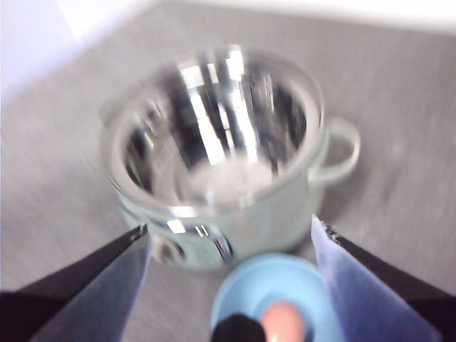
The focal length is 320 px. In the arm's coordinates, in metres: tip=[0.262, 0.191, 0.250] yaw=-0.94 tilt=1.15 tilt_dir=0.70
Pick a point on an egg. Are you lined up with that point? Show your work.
Egg: pixel (284, 321)
Spot straight below the gripper: below the image
Error right in the image ≈ 0.023 m
Error up in the image ≈ 0.034 m
Image right, in the arm's axes = (cos(yaw), sin(yaw)) = (cos(-0.94), sin(-0.94)) = (0.590, -0.808)
Image up, in the arm's axes = (-sin(yaw), cos(yaw)) = (0.808, 0.590)
Move = error right * image right + error up * image up = 0.023 * (0.590, -0.808) + 0.034 * (0.808, 0.590) = (0.041, 0.001) m
New position = tip + move = (0.262, 0.191) + (0.041, 0.001) = (0.303, 0.192) m
Length of the move = sqrt(0.041^2 + 0.001^2) = 0.041 m
Lined up (within 0.02 m)? 0.041 >= 0.02, so no
